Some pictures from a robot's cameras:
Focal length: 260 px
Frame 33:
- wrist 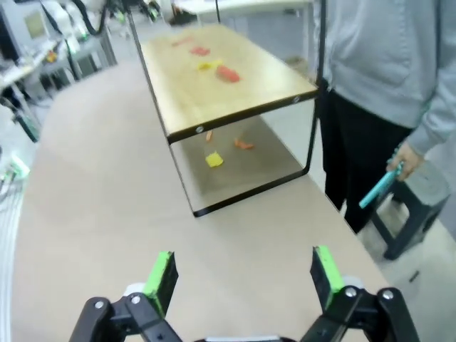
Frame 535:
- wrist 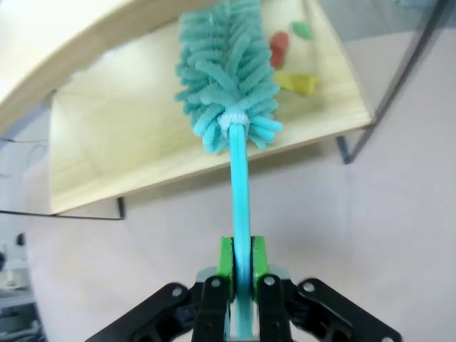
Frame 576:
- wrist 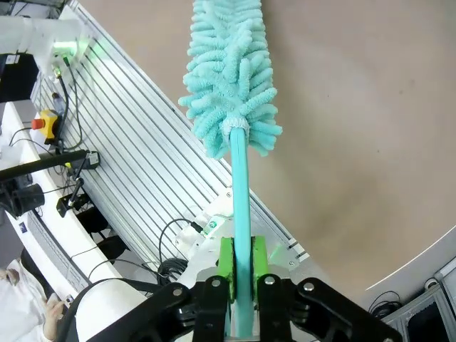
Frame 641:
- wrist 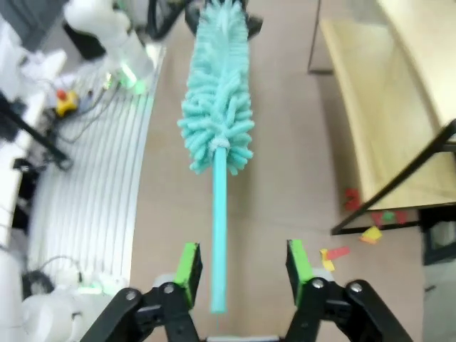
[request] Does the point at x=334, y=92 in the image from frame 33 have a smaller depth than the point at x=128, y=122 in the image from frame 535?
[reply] no
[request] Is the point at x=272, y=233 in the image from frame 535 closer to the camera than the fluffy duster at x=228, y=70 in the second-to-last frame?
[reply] no
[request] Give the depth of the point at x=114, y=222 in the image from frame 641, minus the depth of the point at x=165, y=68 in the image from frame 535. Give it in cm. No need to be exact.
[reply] 34 centimetres
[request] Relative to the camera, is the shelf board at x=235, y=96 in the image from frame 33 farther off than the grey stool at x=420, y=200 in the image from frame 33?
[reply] no
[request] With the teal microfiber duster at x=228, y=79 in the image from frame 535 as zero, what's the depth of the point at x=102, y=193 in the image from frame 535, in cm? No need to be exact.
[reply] about 15 centimetres
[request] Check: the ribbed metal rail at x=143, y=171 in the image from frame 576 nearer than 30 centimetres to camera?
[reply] no
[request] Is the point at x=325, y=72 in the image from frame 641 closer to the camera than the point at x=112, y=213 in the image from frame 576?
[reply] yes
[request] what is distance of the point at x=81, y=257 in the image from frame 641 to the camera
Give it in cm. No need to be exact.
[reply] about 61 centimetres
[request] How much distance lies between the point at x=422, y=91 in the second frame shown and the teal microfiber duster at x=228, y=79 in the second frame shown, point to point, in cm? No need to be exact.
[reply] about 33 centimetres
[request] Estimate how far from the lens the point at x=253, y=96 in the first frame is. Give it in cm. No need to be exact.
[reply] about 29 centimetres
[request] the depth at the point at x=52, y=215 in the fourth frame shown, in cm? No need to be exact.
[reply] about 70 centimetres
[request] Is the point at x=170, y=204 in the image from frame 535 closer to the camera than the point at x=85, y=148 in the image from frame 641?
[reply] yes
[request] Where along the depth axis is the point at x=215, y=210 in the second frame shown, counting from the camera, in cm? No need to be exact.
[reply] about 41 centimetres
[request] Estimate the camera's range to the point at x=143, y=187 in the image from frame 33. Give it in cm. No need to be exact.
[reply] about 47 centimetres
